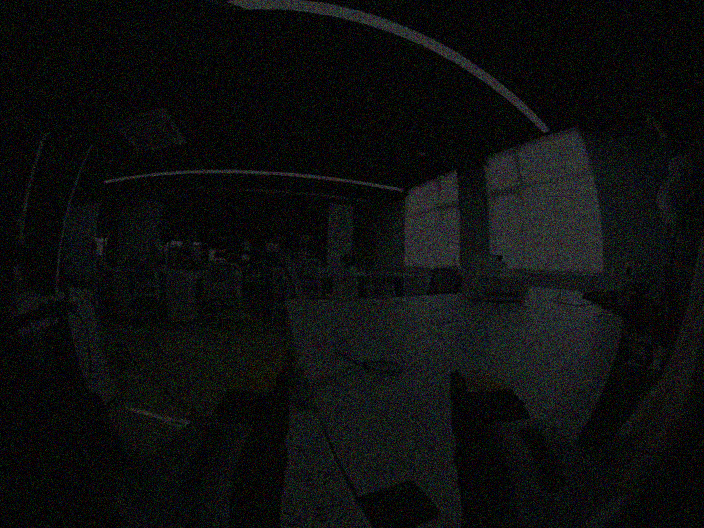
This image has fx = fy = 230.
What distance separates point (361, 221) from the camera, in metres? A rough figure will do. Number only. 6.2
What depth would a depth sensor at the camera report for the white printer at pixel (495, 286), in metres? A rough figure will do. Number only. 1.2
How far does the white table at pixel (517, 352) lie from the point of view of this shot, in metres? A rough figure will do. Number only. 0.4
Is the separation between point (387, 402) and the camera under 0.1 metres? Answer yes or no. No
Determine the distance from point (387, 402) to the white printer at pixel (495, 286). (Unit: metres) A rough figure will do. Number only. 1.2
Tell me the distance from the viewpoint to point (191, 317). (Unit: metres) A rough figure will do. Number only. 2.6
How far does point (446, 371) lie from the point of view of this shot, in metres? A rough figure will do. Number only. 0.4
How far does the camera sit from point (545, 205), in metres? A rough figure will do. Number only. 2.2
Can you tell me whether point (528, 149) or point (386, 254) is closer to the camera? point (528, 149)
